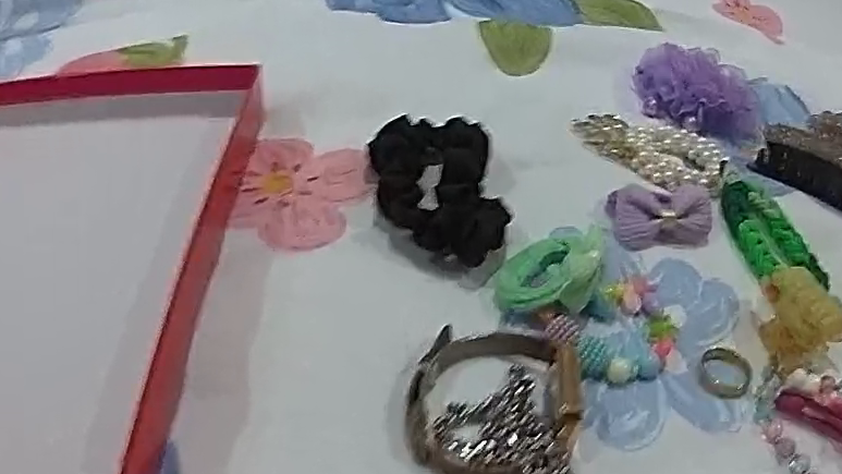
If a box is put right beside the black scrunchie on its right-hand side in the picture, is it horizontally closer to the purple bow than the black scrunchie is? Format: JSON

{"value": "yes"}

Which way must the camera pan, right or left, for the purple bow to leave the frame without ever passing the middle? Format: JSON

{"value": "left"}

